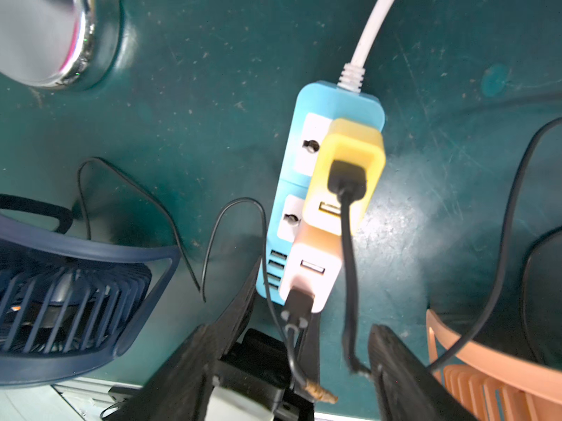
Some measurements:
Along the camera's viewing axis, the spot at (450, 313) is 197 mm out.
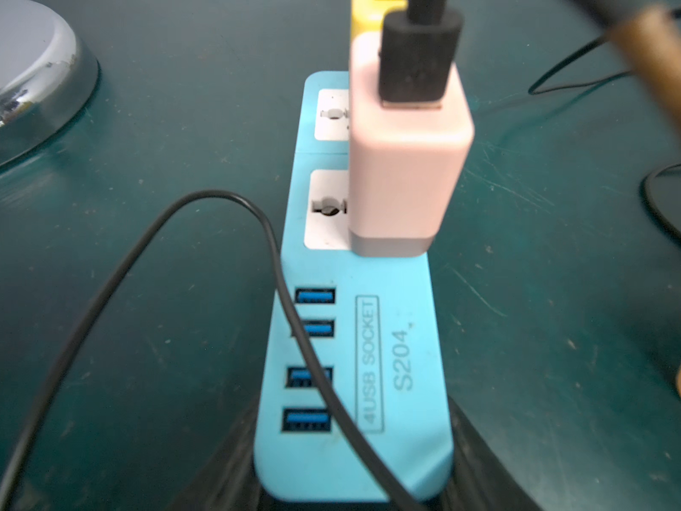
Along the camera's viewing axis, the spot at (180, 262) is 122 mm out.
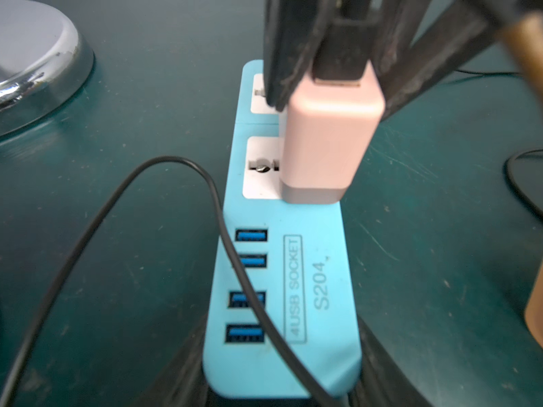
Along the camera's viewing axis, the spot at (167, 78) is 182 mm out.
